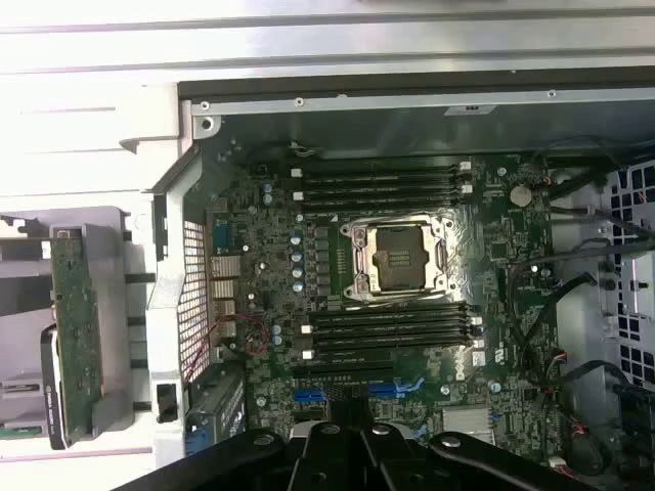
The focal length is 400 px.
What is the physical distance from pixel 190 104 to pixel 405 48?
0.256 metres

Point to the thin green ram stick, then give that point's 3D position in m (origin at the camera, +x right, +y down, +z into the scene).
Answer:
[18, 433], at (-0.265, 0.158, 0.344)

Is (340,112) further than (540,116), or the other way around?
(540,116)

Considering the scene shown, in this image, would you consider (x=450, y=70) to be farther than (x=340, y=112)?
Yes

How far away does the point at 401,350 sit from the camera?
362 mm

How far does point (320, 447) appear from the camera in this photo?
0.097 m

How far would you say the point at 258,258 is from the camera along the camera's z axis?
36.0cm

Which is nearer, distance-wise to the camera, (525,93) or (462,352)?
(525,93)

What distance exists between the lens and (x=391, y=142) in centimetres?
32.4

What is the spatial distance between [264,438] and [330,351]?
261 millimetres

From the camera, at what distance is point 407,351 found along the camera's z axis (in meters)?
0.362

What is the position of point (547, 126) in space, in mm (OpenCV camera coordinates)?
(154, -87, 280)

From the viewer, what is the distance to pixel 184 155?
21.6cm

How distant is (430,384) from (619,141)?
26.0 centimetres

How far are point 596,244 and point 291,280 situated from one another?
28.7 centimetres

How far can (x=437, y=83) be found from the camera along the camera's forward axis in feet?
0.706

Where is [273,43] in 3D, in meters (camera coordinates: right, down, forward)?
(-0.051, -0.198, 0.383)

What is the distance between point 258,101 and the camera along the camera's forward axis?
0.213 metres
